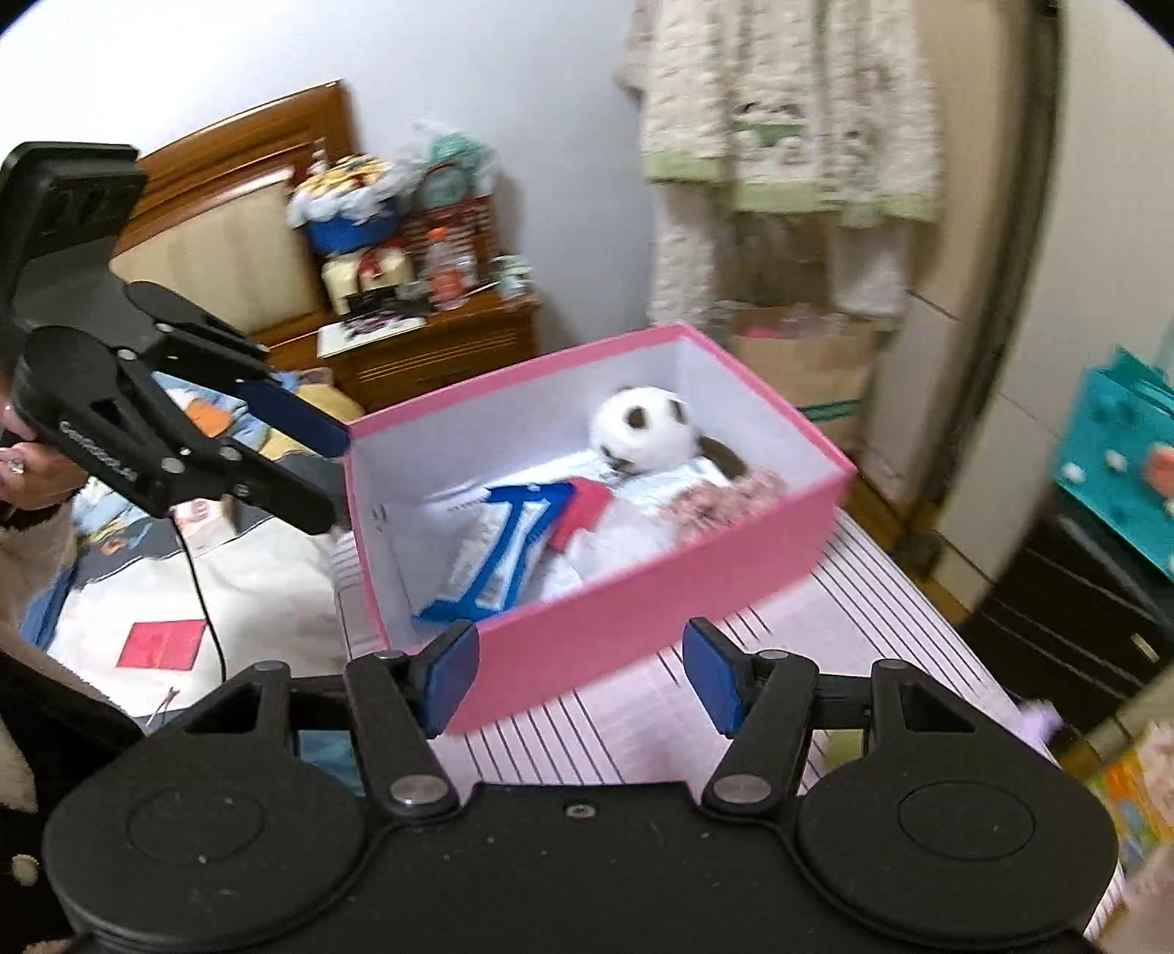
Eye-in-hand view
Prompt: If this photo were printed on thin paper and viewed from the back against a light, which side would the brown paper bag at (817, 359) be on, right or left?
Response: left

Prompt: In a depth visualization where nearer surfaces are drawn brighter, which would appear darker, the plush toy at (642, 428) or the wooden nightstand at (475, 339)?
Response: the wooden nightstand

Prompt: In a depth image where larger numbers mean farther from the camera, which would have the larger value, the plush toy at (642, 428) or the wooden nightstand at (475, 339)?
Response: the wooden nightstand

